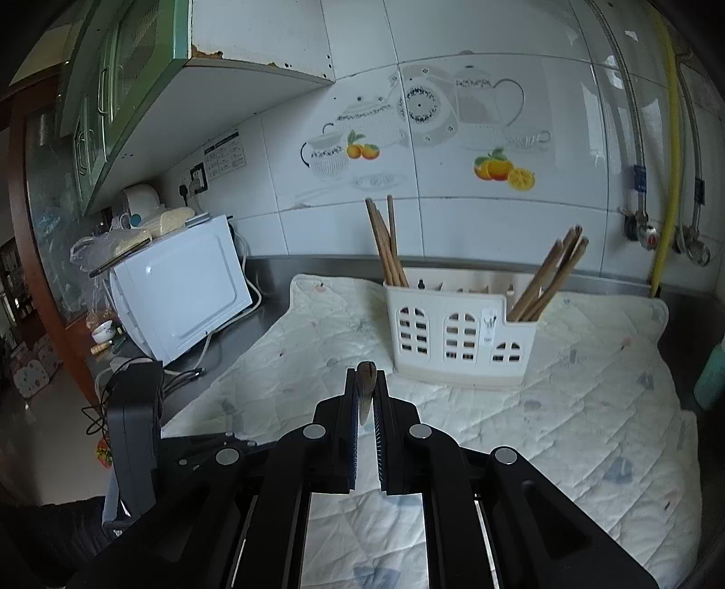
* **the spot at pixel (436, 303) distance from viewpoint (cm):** 31.5
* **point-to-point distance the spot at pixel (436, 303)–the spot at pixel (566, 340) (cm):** 27.8
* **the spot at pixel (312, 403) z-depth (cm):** 37.5
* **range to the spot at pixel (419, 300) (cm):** 32.4
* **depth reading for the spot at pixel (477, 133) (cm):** 34.6
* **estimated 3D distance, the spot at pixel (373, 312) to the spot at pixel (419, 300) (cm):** 23.6
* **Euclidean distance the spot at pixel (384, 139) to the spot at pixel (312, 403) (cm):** 44.3
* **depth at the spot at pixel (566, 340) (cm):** 38.1
